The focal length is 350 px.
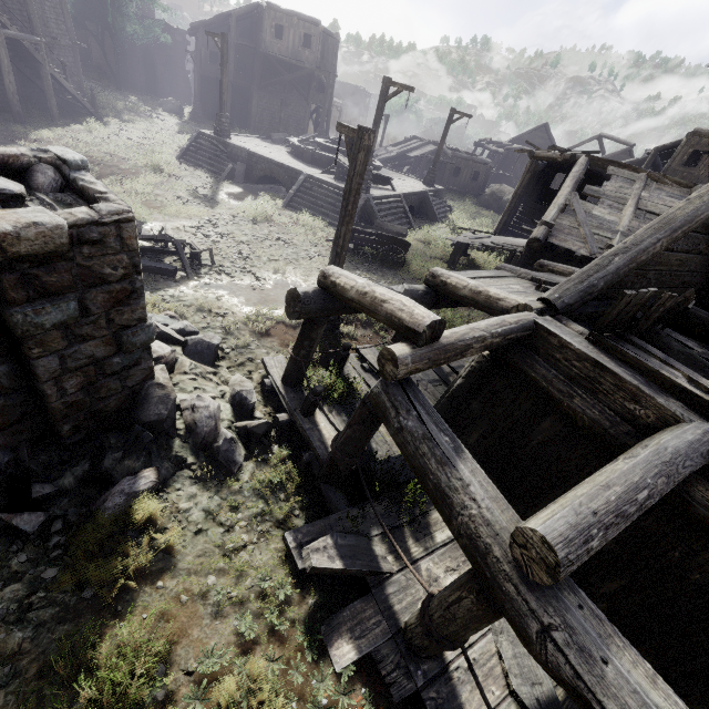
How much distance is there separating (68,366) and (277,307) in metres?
6.11

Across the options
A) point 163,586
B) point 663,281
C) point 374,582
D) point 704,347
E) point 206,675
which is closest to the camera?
point 206,675

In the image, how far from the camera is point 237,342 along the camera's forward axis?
326 inches

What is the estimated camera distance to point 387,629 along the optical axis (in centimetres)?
417

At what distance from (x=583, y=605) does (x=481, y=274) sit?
5902 millimetres

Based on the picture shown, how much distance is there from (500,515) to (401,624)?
2.23 metres

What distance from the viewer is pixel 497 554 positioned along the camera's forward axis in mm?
2965

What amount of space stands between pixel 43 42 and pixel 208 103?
62.1 ft

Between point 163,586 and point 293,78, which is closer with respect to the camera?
point 163,586

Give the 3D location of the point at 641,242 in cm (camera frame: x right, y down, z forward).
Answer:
(424, -166, 522)

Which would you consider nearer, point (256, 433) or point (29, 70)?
point (256, 433)

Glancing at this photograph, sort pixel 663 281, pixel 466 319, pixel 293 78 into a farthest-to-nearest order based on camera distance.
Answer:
pixel 293 78
pixel 466 319
pixel 663 281

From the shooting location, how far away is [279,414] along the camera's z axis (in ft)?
21.5

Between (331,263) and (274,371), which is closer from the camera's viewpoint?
(274,371)

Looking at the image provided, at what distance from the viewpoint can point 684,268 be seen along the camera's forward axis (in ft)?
22.5

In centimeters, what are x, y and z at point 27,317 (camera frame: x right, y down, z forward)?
(-322, -37, 349)

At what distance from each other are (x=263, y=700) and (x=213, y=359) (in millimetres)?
5279

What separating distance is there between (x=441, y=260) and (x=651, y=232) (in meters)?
11.6

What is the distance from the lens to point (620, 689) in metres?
2.30

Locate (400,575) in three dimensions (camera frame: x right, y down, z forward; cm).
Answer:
(60, 291, 466)

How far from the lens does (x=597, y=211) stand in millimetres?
14547

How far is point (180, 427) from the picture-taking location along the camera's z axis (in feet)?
18.1

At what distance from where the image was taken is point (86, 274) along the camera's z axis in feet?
12.4
